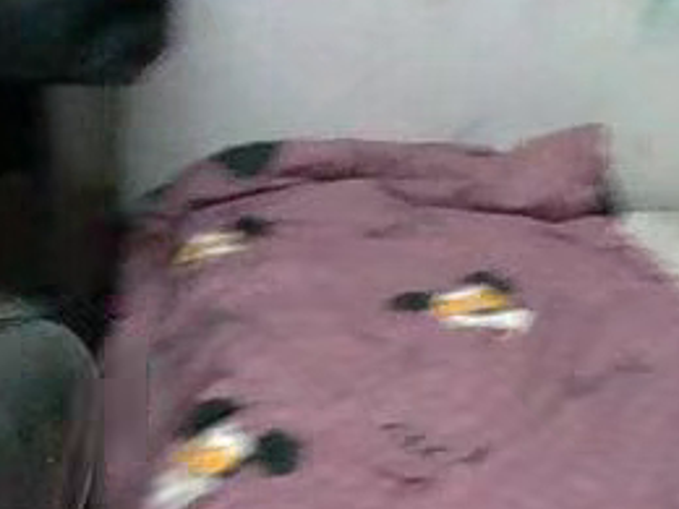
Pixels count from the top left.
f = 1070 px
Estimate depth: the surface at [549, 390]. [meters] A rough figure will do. About 0.89 meters.
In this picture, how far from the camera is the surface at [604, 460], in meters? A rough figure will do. About 0.79 meters.
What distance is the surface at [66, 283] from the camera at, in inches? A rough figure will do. About 40 inches.
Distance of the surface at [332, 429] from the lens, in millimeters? About 826 millimeters.
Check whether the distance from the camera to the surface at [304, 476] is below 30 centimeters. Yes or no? No.
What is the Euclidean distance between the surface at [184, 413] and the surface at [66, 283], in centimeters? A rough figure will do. About 21 centimeters.
